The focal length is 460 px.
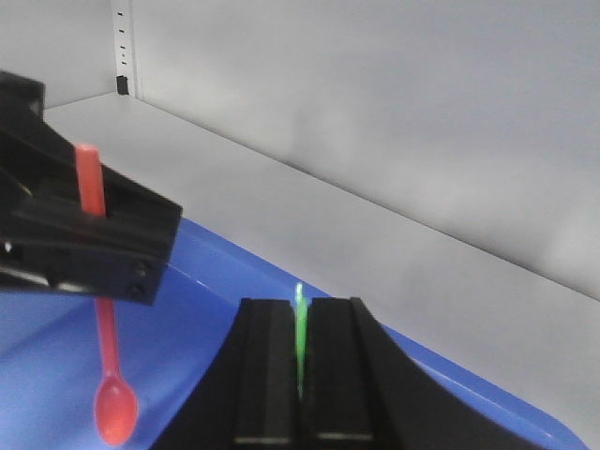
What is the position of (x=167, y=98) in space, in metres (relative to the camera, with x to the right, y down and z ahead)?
(-0.171, -0.145, 0.601)

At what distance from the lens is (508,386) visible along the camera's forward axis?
0.309 m

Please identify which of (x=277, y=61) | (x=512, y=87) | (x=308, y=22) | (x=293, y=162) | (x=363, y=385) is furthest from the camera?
(x=293, y=162)

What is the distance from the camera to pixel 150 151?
52.5 centimetres

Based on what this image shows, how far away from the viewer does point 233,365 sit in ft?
0.275

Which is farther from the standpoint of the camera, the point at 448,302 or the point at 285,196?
the point at 285,196

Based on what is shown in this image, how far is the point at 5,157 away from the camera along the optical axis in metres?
0.143

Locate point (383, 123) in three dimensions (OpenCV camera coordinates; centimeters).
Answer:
(8.1, -8.4, 44.7)

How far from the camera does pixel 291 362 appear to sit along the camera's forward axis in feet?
0.283

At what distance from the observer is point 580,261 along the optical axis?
1.301 ft

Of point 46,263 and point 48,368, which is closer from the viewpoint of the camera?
point 46,263

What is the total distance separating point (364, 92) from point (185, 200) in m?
0.202

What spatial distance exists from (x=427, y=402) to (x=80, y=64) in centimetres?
59.7

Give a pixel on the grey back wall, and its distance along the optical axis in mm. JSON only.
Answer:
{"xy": [394, 112], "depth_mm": 437}

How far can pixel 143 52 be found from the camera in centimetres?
59.0

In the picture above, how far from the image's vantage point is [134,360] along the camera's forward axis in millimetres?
283

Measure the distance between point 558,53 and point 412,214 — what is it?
0.614 ft

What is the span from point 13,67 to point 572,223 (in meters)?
0.566
